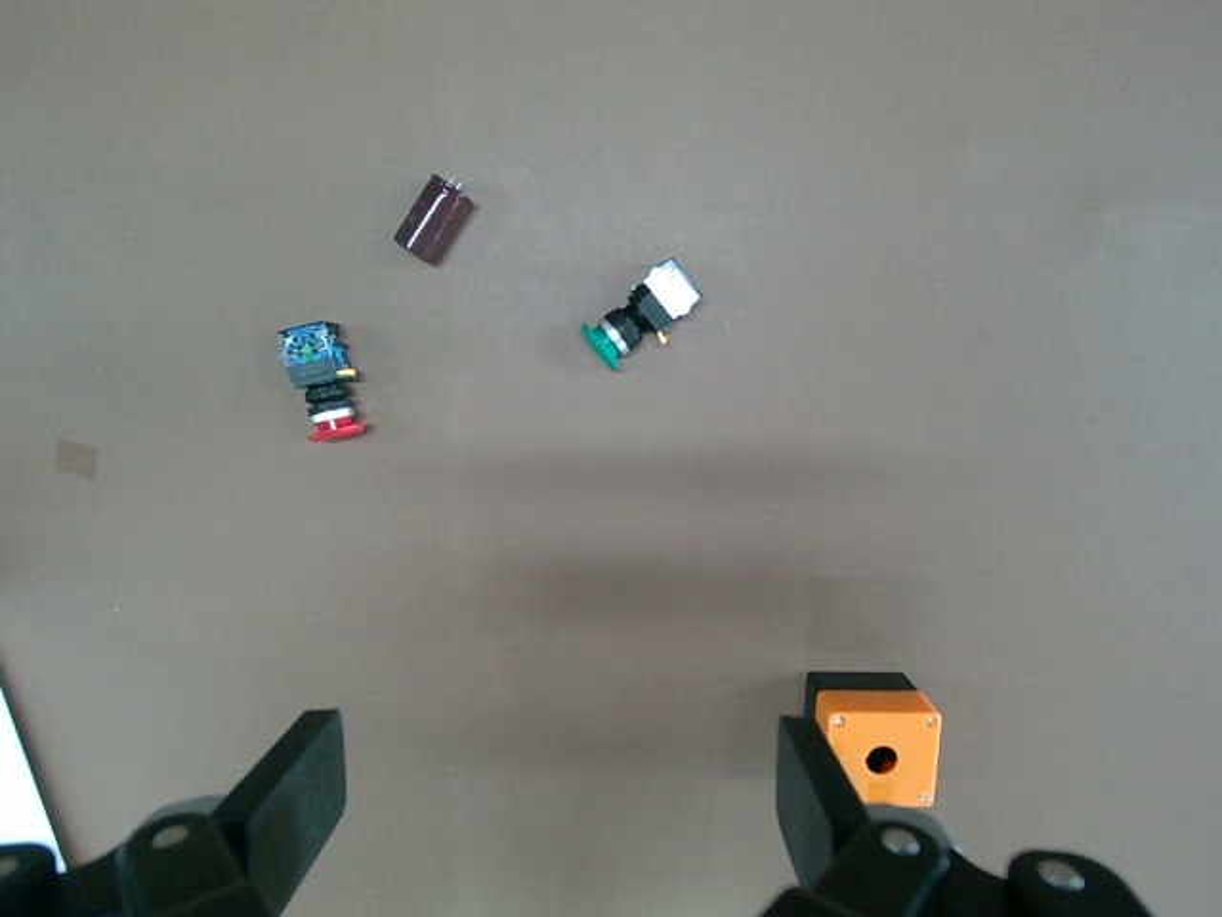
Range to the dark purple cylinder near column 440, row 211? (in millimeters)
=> About 480 millimeters.
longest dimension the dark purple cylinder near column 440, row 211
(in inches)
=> Roughly 2.1 inches.
